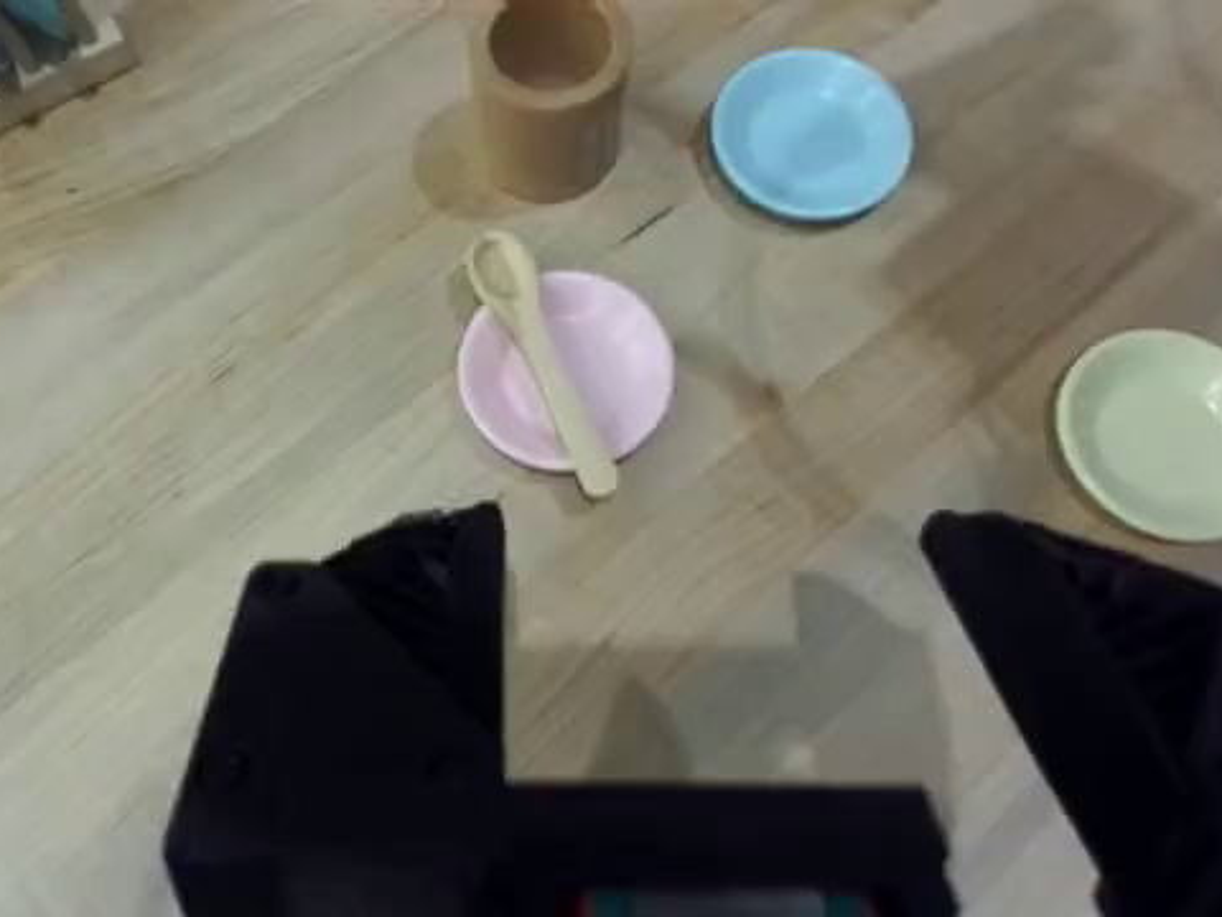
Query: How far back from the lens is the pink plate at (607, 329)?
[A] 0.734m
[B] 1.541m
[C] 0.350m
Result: [C]
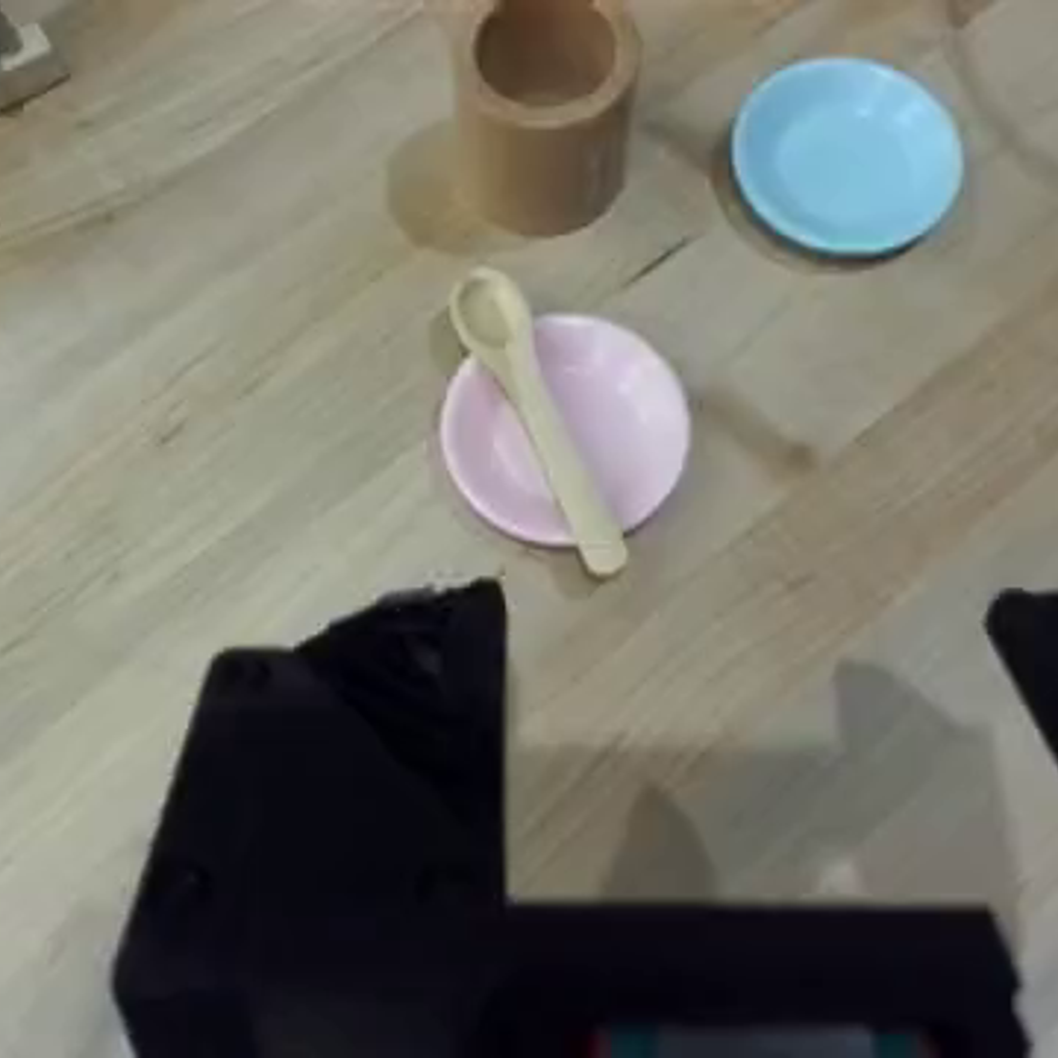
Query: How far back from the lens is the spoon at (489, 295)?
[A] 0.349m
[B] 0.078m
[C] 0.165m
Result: [A]
